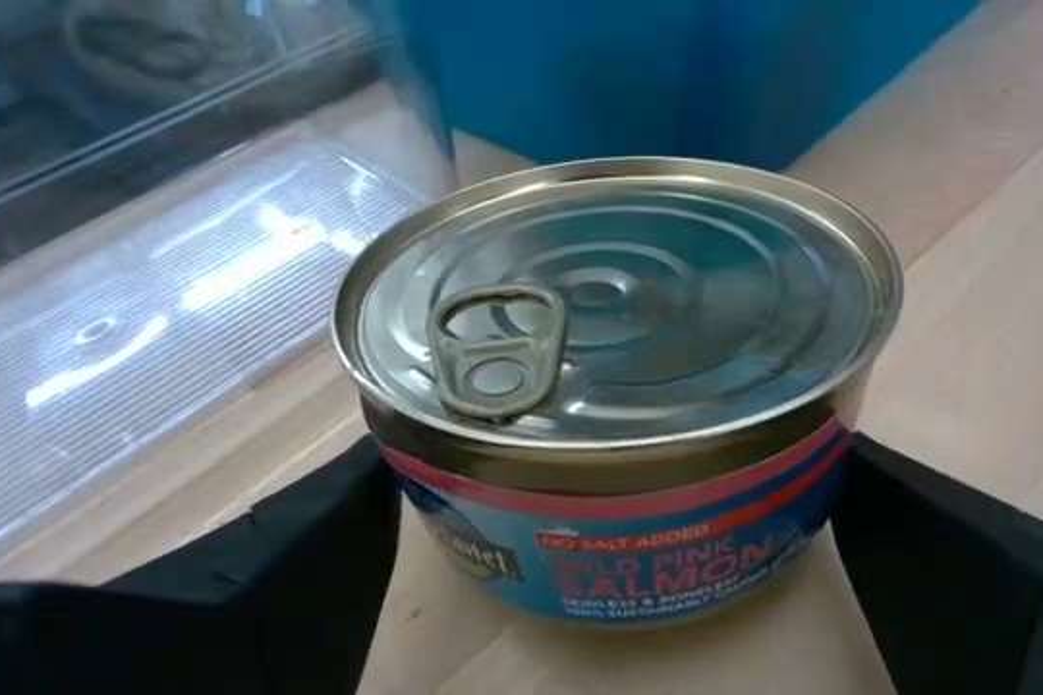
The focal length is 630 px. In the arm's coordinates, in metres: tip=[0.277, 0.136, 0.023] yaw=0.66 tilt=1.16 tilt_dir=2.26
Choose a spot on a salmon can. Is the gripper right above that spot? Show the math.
Salmon can: pixel (620, 367)
Spot straight below the gripper: (596, 462)
Error right in the image ≈ 0.003 m
Error up in the image ≈ -0.005 m, after correcting for the viewing angle (in raw pixels, the point is above the landing spot)
Image right, in the arm's axes = (cos(yaw), sin(yaw)) = (cos(0.66), sin(0.66)) = (0.790, 0.613)
Image up, in the arm's axes = (-sin(yaw), cos(yaw)) = (-0.613, 0.790)
Move = error right × image right + error up × image up = 0.003 × (0.790, 0.613) + (-0.005) × (-0.613, 0.790) = (0.005, -0.002) m
Target = tip + move = (0.277, 0.136) + (0.005, -0.002) = (0.282, 0.134) m
Length of the move = √(0.005² + (-0.002)²) = 0.005 m
Lined up (within 0.02 m)? 0.005 < 0.02, so yes
